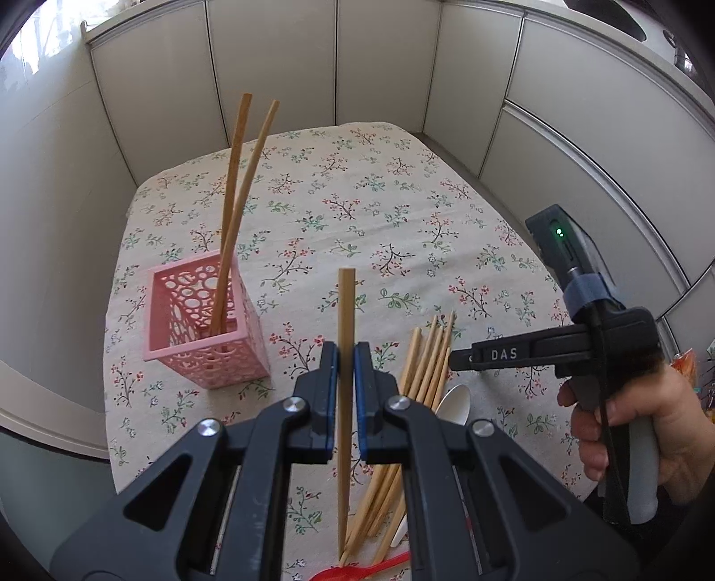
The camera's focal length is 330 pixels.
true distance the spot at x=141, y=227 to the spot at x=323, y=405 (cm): 43
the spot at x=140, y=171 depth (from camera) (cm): 72
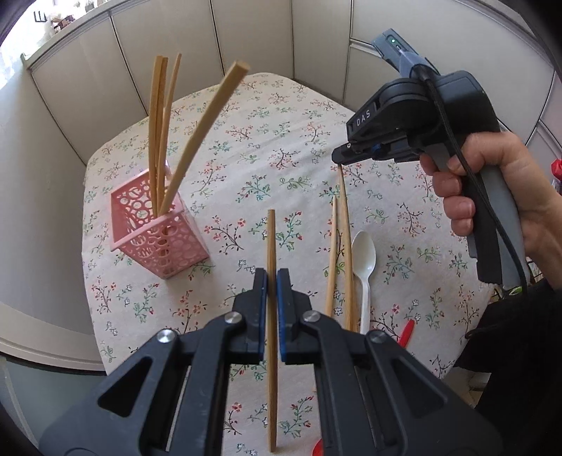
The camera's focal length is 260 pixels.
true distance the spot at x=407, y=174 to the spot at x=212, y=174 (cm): 31
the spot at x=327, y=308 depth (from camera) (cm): 20
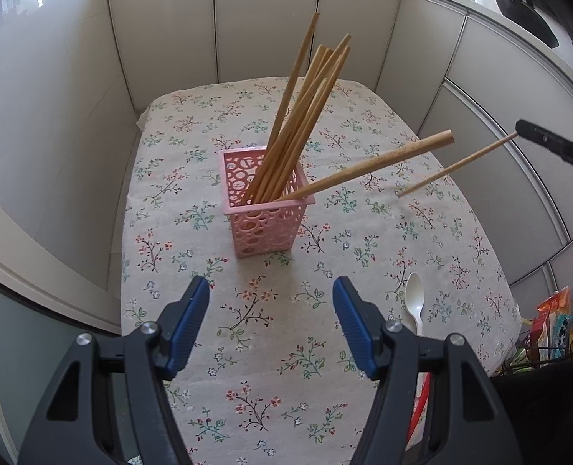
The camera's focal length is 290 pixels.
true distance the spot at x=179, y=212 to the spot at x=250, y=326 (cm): 17
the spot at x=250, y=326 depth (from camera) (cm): 23
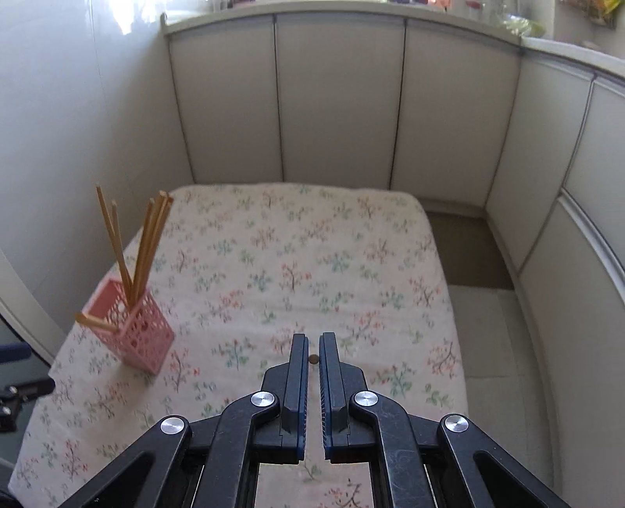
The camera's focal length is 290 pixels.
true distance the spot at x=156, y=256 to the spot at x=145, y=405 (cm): 28
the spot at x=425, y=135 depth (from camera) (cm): 84
